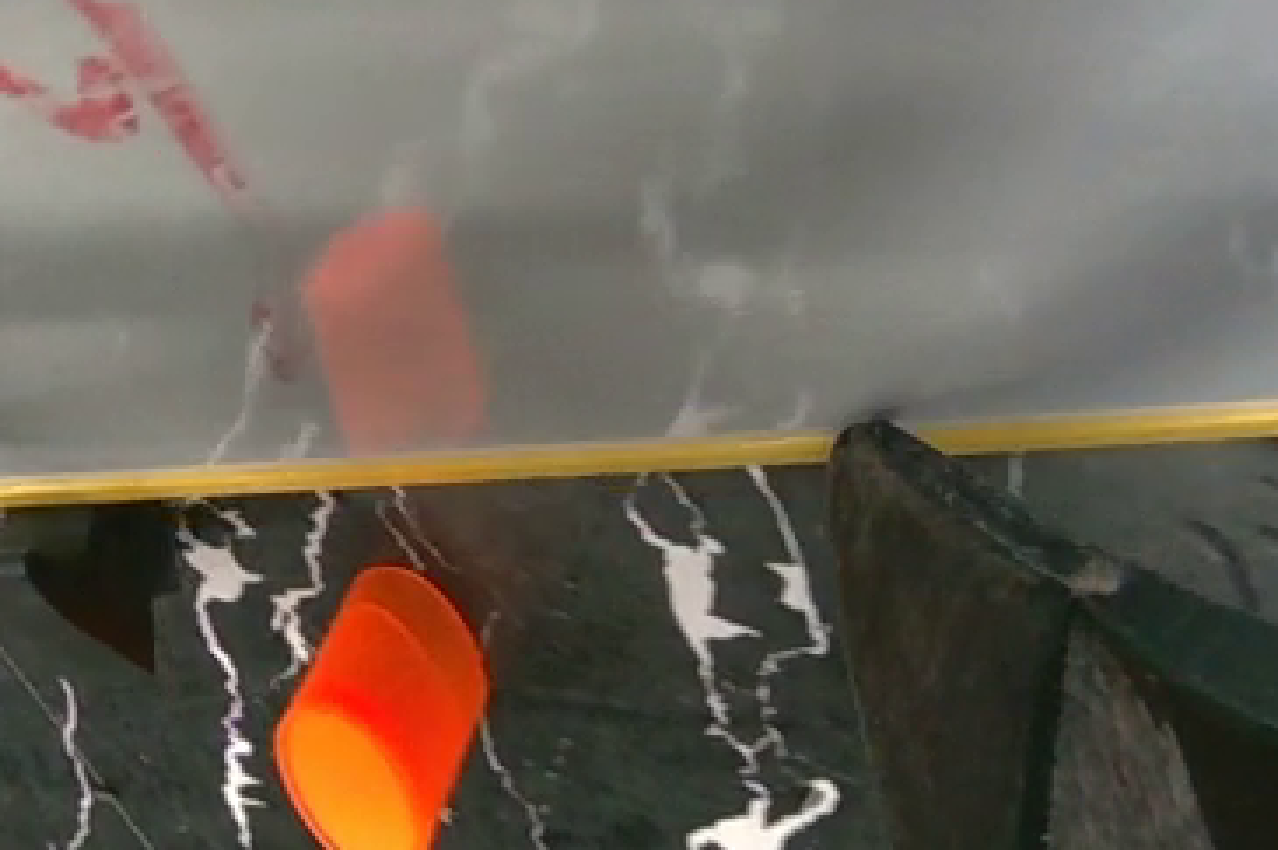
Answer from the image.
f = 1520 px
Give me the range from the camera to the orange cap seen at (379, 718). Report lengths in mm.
177
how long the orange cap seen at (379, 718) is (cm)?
3.5
